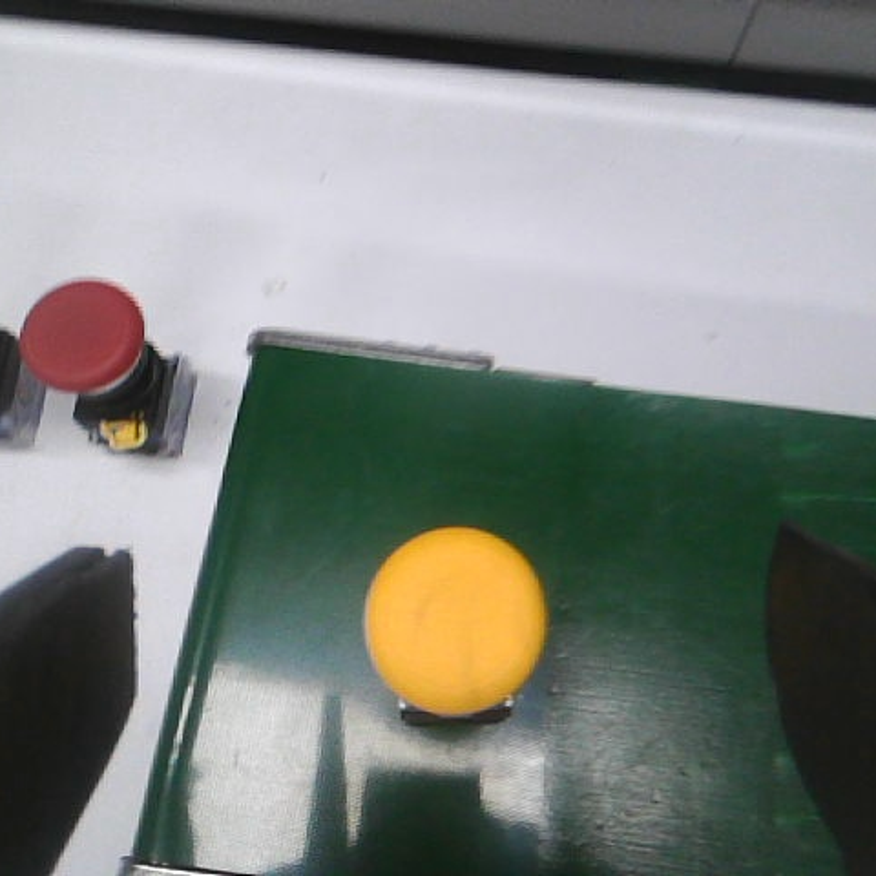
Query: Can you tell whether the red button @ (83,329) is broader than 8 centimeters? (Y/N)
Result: N
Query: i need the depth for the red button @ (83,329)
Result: 11.1 inches
